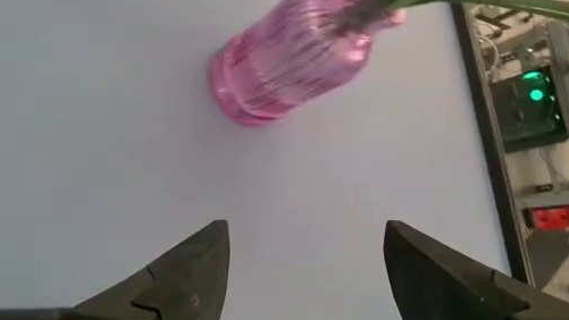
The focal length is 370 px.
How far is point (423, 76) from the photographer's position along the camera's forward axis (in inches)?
18.92

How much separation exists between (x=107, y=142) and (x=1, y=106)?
0.051 m

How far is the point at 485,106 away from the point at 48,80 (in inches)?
22.77

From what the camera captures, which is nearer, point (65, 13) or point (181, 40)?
point (65, 13)

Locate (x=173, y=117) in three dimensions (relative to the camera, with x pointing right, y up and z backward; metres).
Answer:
(-0.071, 0.027, -0.234)

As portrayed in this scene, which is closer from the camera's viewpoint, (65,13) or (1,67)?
(1,67)

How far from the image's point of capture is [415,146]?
0.435m

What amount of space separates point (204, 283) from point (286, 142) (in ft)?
0.734

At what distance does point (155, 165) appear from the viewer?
0.220 metres

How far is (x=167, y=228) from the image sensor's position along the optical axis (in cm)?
21.8

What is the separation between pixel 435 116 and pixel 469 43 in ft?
0.598

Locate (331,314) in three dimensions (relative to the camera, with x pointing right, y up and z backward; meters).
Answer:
(0.038, -0.126, -0.294)

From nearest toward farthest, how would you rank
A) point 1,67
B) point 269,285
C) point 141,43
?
point 1,67
point 141,43
point 269,285

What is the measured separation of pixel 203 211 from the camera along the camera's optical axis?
23.6 cm

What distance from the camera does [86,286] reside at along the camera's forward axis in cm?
18.2

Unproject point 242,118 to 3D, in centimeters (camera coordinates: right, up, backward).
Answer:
(-3.0, 2.9, -26.1)

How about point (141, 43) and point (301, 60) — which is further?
point (141, 43)

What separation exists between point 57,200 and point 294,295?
0.173 meters

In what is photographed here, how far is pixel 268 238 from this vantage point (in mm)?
266

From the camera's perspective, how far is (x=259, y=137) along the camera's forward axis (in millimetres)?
280

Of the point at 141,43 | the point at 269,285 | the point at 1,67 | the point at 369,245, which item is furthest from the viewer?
the point at 369,245

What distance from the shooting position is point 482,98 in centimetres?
57.4

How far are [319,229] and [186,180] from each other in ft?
0.406
